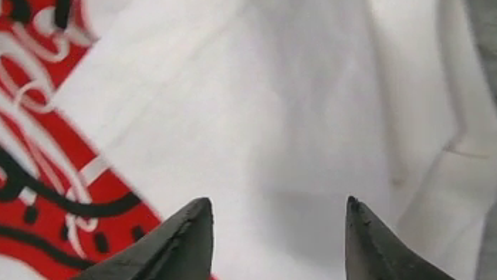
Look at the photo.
gripper approach distance the cloth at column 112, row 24: 54 millimeters.
left/right shift for the cloth: Left: 51 millimeters.
